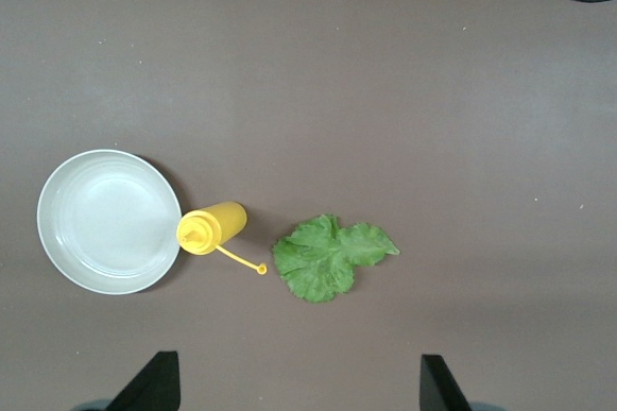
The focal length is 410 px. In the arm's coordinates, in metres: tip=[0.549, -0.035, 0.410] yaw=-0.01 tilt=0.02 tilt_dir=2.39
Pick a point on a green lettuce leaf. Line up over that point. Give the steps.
Green lettuce leaf: at (318, 257)
Where the gripper would land: (325, 229)
Error right in the image ≈ -0.011 m
Error up in the image ≈ -0.039 m
Image right, in the arm's axes = (cos(yaw), sin(yaw)) = (cos(-0.01), sin(-0.01)) = (1.000, -0.010)
Image up, in the arm's axes = (-sin(yaw), cos(yaw)) = (0.010, 1.000)
Move = error right · image right + error up · image up = -0.011 · (1.000, -0.010) + (-0.039) · (0.010, 1.000) = (-0.011, -0.039) m
Target = tip + move = (0.549, -0.035) + (-0.011, -0.039) = (0.538, -0.074) m
Length of the move = √((-0.011)² + (-0.039)²) = 0.041 m
Lined up before moving (within 0.02 m)? 0.041 ≥ 0.02, so no
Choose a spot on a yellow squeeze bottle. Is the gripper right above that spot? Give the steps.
Yellow squeeze bottle: at (204, 228)
Where the gripper would land: (325, 229)
Error right in the image ≈ -0.120 m
Error up in the image ≈ 0.021 m
Image right, in the arm's axes = (cos(yaw), sin(yaw)) = (cos(-0.01), sin(-0.01)) = (1.000, -0.010)
Image up, in the arm's axes = (-sin(yaw), cos(yaw)) = (0.010, 1.000)
Move = error right · image right + error up · image up = -0.120 · (1.000, -0.010) + 0.021 · (0.010, 1.000) = (-0.120, 0.022) m
Target = tip + move = (0.549, -0.035) + (-0.120, 0.022) = (0.429, -0.013) m
Length of the move = √((-0.120)² + 0.022²) = 0.122 m
Lined up (within 0.02 m)? 0.122 ≥ 0.02, so no
